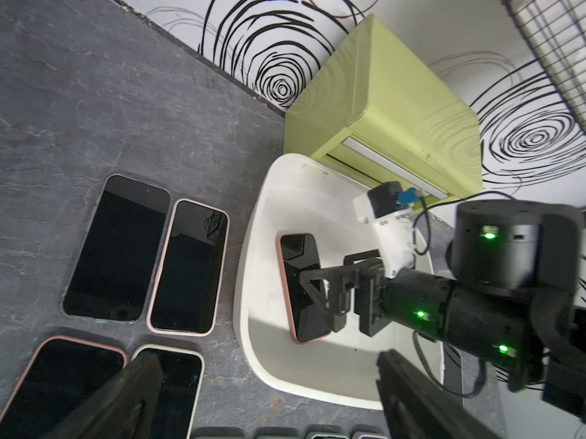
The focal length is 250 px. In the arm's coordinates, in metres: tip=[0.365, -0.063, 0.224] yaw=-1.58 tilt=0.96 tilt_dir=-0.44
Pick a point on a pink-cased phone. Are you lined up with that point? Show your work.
Pink-cased phone: pixel (58, 337)
Going straight down, the gripper lands at: (166, 337)
Offset right in the picture: about -0.095 m
Offset up in the picture: about 0.002 m
Picture right, in the arm's axes = (cos(yaw), sin(yaw)) = (cos(-1.58), sin(-1.58)) = (-0.009, -1.000)
Picture up, in the arm's axes = (-sin(yaw), cos(yaw)) = (1.000, -0.009)
Move = offset right * picture right + offset up * picture up = -0.095 * (-0.009, -1.000) + 0.002 * (1.000, -0.009) = (0.003, 0.095) m
Target = tip + move = (0.365, -0.063) + (0.003, 0.095) = (0.368, 0.032) m
Distance to move = sqrt(0.003^2 + 0.095^2) = 0.095 m
Lined up (within 0.02 m)? 0.095 >= 0.02, so no
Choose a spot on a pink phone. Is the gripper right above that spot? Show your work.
Pink phone: pixel (297, 252)
Going straight down, the gripper lands at: (166, 337)
Offset right in the picture: about 0.177 m
Offset up in the picture: about 0.110 m
Picture right, in the arm's axes = (cos(yaw), sin(yaw)) = (cos(-1.58), sin(-1.58)) = (-0.009, -1.000)
Picture up, in the arm's axes = (-sin(yaw), cos(yaw)) = (1.000, -0.009)
Move = offset right * picture right + offset up * picture up = 0.177 * (-0.009, -1.000) + 0.110 * (1.000, -0.009) = (0.108, -0.178) m
Target = tip + move = (0.365, -0.063) + (0.108, -0.178) = (0.473, -0.241) m
Distance to move = sqrt(0.108^2 + (-0.178)^2) = 0.208 m
Lined up (within 0.02 m)? 0.208 >= 0.02, so no
